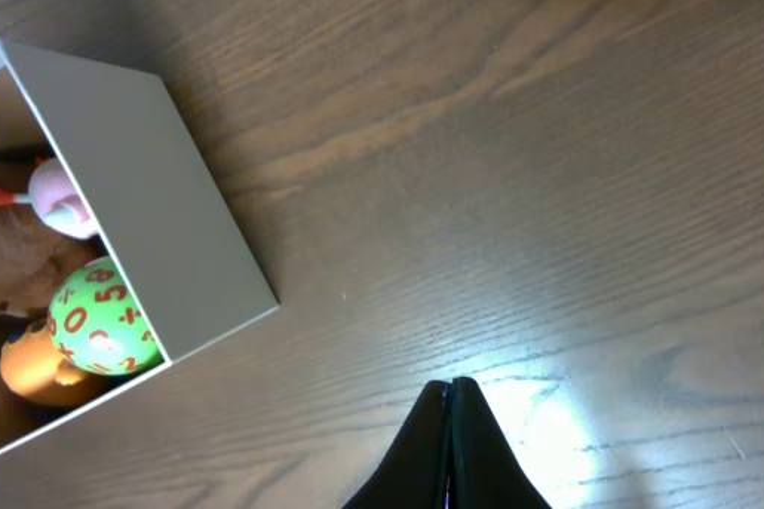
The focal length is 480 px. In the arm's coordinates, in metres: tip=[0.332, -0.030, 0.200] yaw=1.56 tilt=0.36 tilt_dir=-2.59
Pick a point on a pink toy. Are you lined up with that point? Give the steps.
Pink toy: pixel (58, 205)
Spot straight below the gripper: (517, 255)
Gap right in the image ≈ -0.278 m
Gap up in the image ≈ 0.030 m
Image right, in the arm's axes = (cos(yaw), sin(yaw)) = (cos(1.56), sin(1.56)) = (0.011, 1.000)
Image up, in the arm's axes = (-sin(yaw), cos(yaw)) = (-1.000, 0.011)
Move = gap right × image right + gap up × image up = -0.278 × (0.011, 1.000) + 0.030 × (-1.000, 0.011) = (-0.033, -0.278) m
Target = tip + move = (0.332, -0.030) + (-0.033, -0.278) = (0.299, -0.308) m
Distance to move = √((-0.033)² + (-0.278)²) = 0.280 m
Lined up (within 0.02 m)? 0.280 ≥ 0.02, so no
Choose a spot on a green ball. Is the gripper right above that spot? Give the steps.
Green ball: pixel (101, 336)
Spot straight below the gripper: (517, 255)
Gap right in the image ≈ -0.219 m
Gap up in the image ≈ -0.039 m
Image right, in the arm's axes = (cos(yaw), sin(yaw)) = (cos(1.56), sin(1.56)) = (0.011, 1.000)
Image up, in the arm's axes = (-sin(yaw), cos(yaw)) = (-1.000, 0.011)
Move = gap right × image right + gap up × image up = -0.219 × (0.011, 1.000) + (-0.039) × (-1.000, 0.011) = (0.037, -0.219) m
Target = tip + move = (0.332, -0.030) + (0.037, -0.219) = (0.369, -0.249) m
Distance to move = √(0.037² + (-0.219)²) = 0.222 m
Lined up (within 0.02 m)? 0.222 ≥ 0.02, so no
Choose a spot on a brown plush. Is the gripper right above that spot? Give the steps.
Brown plush: pixel (28, 257)
Spot straight below the gripper: (517, 255)
Gap right in the image ≈ -0.299 m
Gap up in the image ≈ -0.003 m
Image right, in the arm's axes = (cos(yaw), sin(yaw)) = (cos(1.56), sin(1.56)) = (0.011, 1.000)
Image up, in the arm's axes = (-sin(yaw), cos(yaw)) = (-1.000, 0.011)
Move = gap right × image right + gap up × image up = -0.299 × (0.011, 1.000) + (-0.003) × (-1.000, 0.011) = (0.000, -0.299) m
Target = tip + move = (0.332, -0.030) + (0.000, -0.299) = (0.332, -0.329) m
Distance to move = √(0.000² + (-0.299)²) = 0.299 m
Lined up (within 0.02 m)? 0.299 ≥ 0.02, so no
